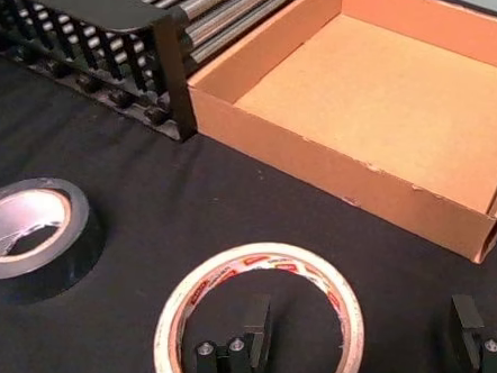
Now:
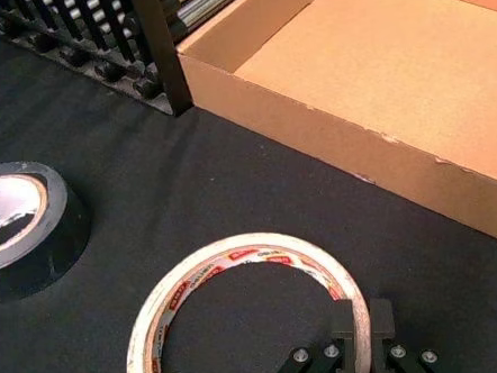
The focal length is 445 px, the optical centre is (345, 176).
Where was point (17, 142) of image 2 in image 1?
[35, 160]
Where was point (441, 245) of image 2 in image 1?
[416, 261]
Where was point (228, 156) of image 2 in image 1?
[230, 179]
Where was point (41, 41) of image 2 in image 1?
[57, 68]
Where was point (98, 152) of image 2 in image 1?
[111, 171]
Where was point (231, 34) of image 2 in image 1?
[234, 70]
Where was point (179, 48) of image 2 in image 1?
[189, 82]
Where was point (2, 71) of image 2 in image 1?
[20, 94]
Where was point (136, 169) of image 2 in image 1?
[146, 187]
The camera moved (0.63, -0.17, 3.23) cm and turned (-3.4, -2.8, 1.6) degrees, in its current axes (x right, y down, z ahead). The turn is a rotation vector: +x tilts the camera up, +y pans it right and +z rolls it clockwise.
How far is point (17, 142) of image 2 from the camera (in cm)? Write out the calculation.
Match in image 1: (35, 160)
Lens distortion: small
With the camera's turn undone = (35, 160) rotated by (3.4, 2.8, -1.6) degrees = (65, 143)
Disparity in x = 65 - 17 = 48 px
Pixels from centre = 65 - 345 = -280 px
Depth = (focal length * move right - pixels from centre * move ahead) / disparity = (445 * 0.63 - (-280) * 3.23) / 48 = (280.35 - (-904.4)) / 48 = 1184.75 / 48 = 24.7 cm
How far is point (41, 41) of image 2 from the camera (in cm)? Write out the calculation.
Match in image 1: (57, 68)
Lens distortion: too large to triangulate
Estimated depth ≈ 28.8 cm
